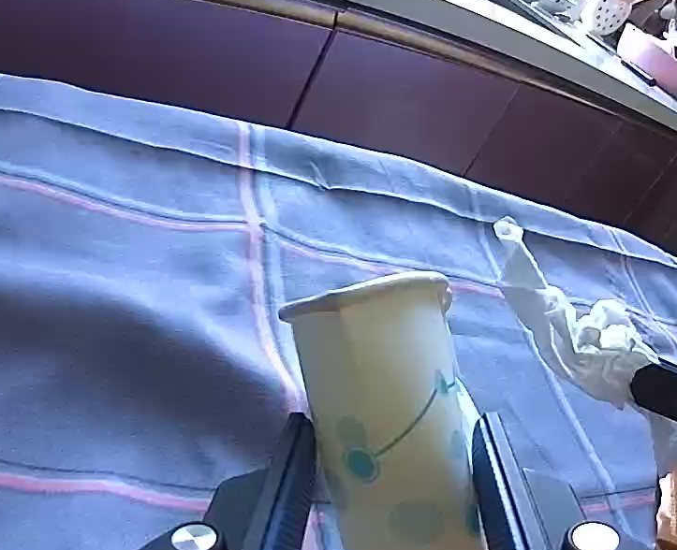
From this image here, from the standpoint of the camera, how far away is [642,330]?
0.392m

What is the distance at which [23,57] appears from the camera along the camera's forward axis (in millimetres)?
448

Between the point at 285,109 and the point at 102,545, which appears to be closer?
the point at 102,545

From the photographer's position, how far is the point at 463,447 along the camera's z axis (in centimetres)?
11.0

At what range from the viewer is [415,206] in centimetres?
36.9

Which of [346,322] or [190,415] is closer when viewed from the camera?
[346,322]

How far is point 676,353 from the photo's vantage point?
1.288ft

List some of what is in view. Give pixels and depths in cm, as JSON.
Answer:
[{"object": "paper cup", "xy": [395, 458], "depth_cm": 10.7}]

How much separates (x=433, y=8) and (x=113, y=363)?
22.94 inches

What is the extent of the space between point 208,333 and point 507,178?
2.673ft

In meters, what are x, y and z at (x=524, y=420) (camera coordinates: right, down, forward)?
(0.093, 0.073, 0.273)

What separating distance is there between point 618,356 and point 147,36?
1.607ft

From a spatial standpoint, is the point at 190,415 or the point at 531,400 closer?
the point at 190,415

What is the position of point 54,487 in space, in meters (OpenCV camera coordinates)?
(-0.090, 0.065, 0.155)

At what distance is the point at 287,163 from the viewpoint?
34.4cm

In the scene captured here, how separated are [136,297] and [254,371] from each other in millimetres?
53

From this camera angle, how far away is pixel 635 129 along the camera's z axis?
1.014m

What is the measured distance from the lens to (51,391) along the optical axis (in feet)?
0.579
